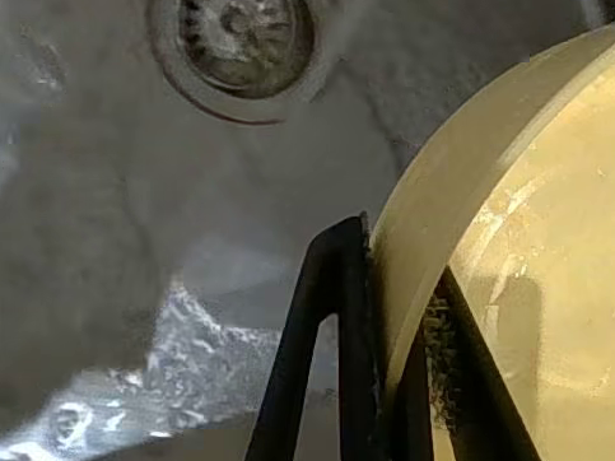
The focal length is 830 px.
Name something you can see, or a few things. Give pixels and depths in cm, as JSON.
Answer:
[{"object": "drain strainer", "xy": [238, 28], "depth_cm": 50.7}, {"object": "sink", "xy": [42, 201], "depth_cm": 46.0}]

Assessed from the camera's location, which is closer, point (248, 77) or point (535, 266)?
point (535, 266)

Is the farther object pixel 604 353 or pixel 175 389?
pixel 175 389

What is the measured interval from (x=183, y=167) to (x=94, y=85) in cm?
6.8

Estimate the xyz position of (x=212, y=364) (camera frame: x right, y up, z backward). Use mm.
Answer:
(-54, -76, -462)

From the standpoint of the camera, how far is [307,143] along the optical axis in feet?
1.672

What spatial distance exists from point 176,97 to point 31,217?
0.109m

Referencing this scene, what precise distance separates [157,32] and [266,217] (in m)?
0.125

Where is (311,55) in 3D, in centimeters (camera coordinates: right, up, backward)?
(0.2, 10.7, -51.7)

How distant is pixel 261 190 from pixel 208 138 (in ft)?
0.144

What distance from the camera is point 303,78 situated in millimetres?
514

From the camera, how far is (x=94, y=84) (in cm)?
47.8

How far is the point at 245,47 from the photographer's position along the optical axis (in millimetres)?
507

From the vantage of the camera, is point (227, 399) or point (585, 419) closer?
point (585, 419)

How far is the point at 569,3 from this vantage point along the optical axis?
0.563 metres

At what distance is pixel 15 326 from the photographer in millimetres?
441

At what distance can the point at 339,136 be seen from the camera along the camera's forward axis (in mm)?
516

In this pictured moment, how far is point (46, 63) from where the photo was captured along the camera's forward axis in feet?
1.545
